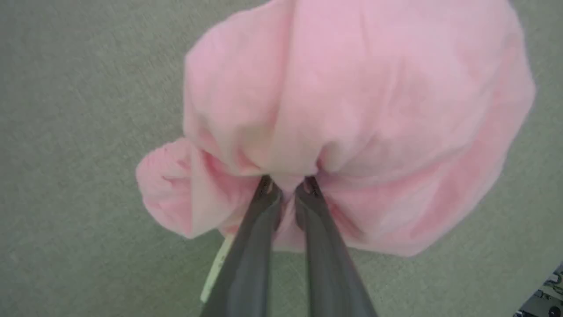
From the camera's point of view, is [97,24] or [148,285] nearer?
[148,285]

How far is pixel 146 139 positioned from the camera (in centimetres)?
12.9

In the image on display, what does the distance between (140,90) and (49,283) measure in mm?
124

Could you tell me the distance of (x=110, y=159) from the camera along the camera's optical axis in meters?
0.13

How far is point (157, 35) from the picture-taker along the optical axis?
0.467 ft

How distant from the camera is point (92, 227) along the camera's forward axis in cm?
12.0

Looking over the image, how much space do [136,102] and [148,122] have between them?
0.02 meters

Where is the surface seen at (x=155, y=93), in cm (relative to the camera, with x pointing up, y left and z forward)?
(3.6, 7.8, 13.4)

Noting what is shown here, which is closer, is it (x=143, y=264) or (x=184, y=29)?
(x=143, y=264)

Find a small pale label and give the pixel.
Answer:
(215,274)

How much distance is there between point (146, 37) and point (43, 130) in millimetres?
88

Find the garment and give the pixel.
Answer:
(351, 96)

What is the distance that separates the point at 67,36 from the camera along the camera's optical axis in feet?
0.47

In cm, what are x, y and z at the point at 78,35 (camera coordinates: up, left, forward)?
(7.9, 13.9, 14.2)

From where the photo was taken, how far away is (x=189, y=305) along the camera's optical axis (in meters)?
0.12

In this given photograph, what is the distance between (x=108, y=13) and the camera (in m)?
0.14

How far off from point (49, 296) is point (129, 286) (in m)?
0.05

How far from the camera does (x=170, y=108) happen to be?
133 mm
